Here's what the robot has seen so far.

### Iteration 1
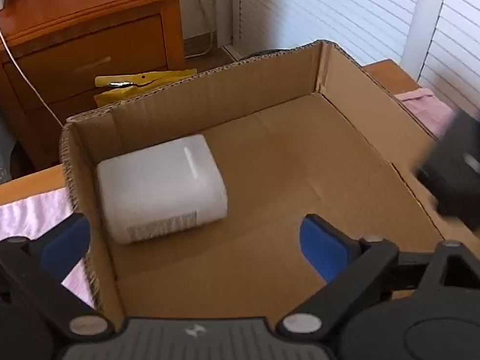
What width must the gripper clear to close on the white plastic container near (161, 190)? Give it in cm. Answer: 8.4

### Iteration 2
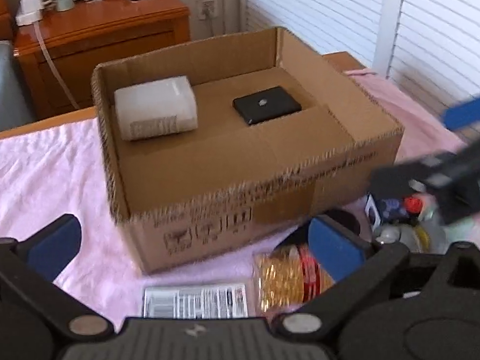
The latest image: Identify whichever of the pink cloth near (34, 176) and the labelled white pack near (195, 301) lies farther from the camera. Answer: pink cloth
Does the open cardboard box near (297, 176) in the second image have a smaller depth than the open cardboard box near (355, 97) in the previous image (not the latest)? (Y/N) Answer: Y.
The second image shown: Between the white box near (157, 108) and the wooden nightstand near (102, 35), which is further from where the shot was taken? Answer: wooden nightstand
